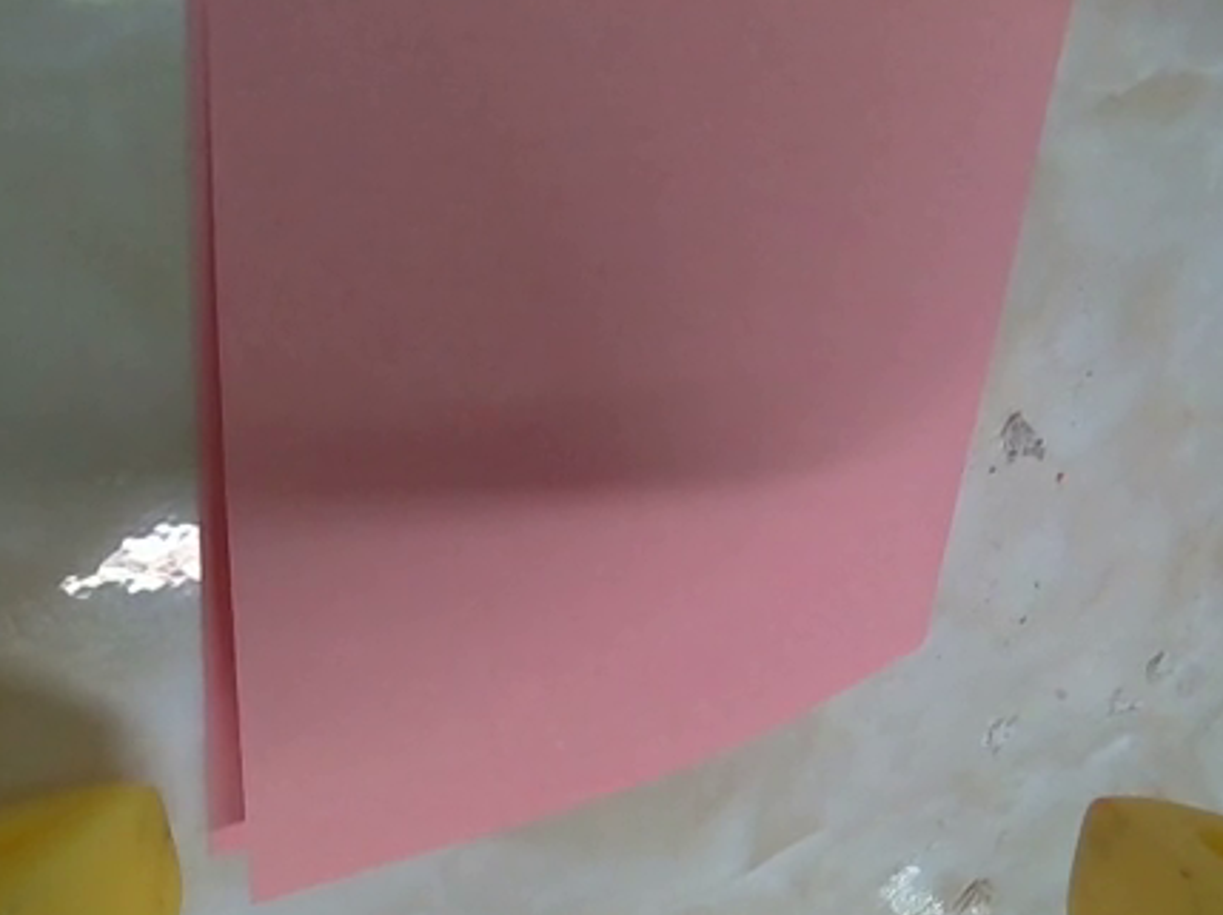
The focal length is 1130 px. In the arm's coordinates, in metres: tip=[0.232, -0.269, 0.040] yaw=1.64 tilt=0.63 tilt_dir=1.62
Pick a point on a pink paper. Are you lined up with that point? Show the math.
Pink paper: at (631, 64)
Spot straight below the gripper: (469, 680)
Gap right in the image ≈ 0.020 m
Gap up in the image ≈ 0.058 m
Image right, in the arm's axes = (cos(yaw), sin(yaw)) = (cos(1.64), sin(1.64)) = (-0.069, 0.998)
Image up, in the arm's axes = (-sin(yaw), cos(yaw)) = (-0.998, -0.069)
Move = gap right × image right + gap up × image up = 0.020 × (-0.069, 0.998) + 0.058 × (-0.998, -0.069) = (-0.059, 0.016) m
Goal = tip + move = (0.232, -0.269) + (-0.059, 0.016) = (0.173, -0.253) m
Distance to move = √((-0.059)² + 0.016²) = 0.061 m
Lined up (within 0.02 m)? 0.061 ≥ 0.02, so no
